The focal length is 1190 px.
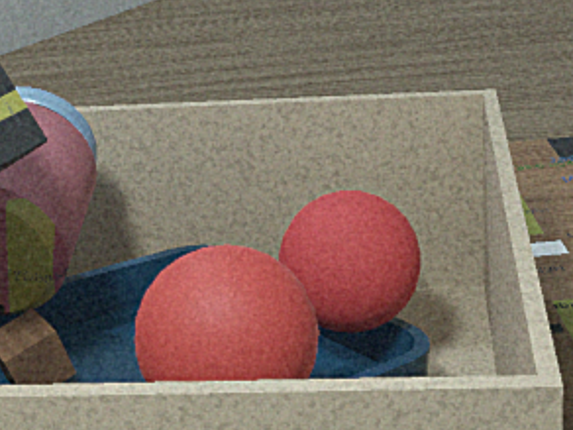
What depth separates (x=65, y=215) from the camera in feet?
1.783

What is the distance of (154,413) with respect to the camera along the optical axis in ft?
1.303

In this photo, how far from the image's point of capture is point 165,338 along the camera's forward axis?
0.451 metres

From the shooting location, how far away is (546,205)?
31.35 inches

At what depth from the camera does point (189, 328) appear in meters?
0.447

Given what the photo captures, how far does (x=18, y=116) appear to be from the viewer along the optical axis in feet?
1.514

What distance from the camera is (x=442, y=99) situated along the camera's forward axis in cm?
64.9
